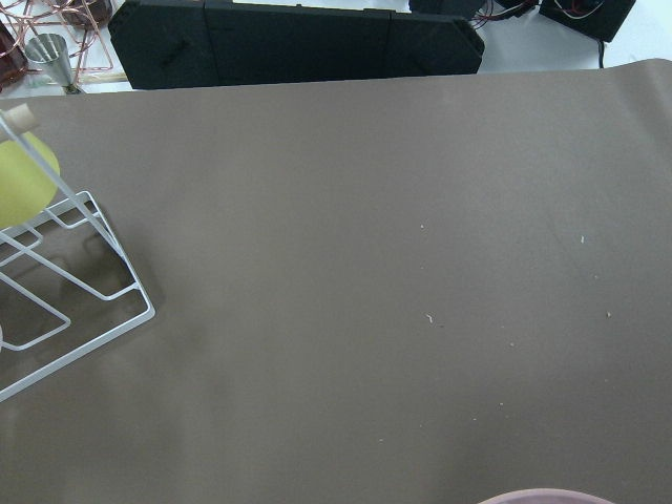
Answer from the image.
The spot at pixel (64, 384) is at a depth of 14.6 inches.
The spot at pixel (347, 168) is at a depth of 18.2 inches.
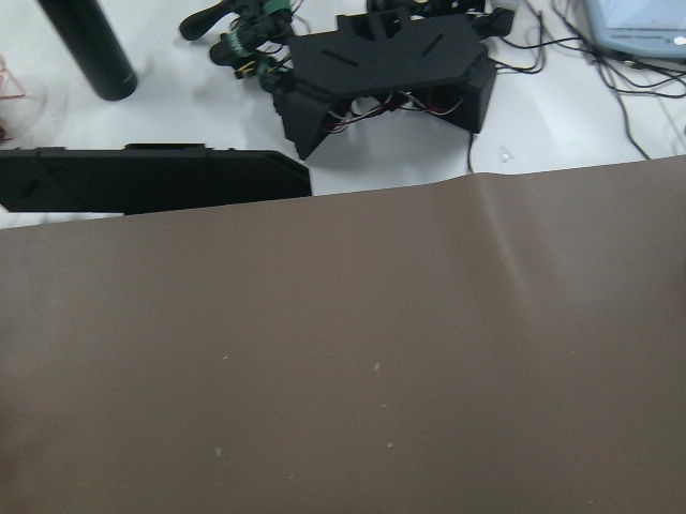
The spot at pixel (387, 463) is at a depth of 17.4 inches.
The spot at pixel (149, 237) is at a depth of 21.3 inches.
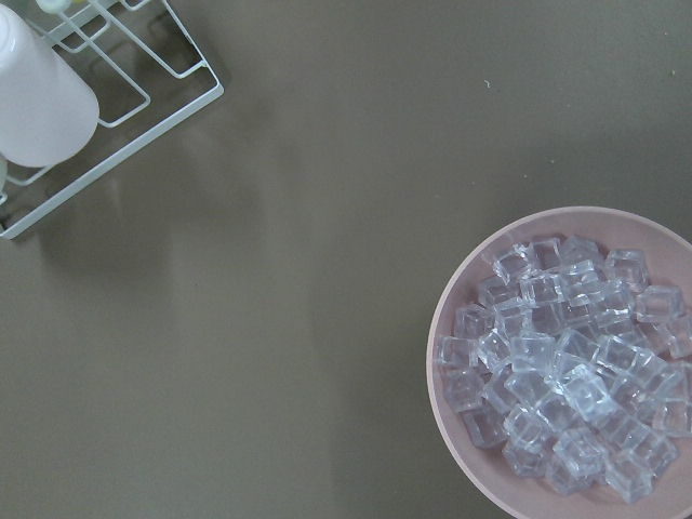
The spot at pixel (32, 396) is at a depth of 16.3 inches.
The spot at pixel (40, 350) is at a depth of 16.5 inches.
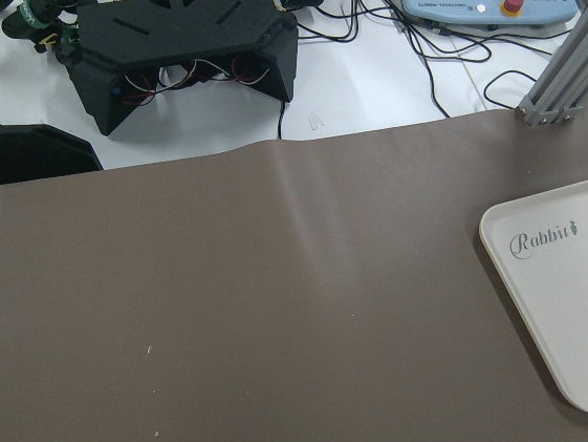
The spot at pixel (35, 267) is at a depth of 18.6 inches.
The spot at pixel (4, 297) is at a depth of 18.0 inches.
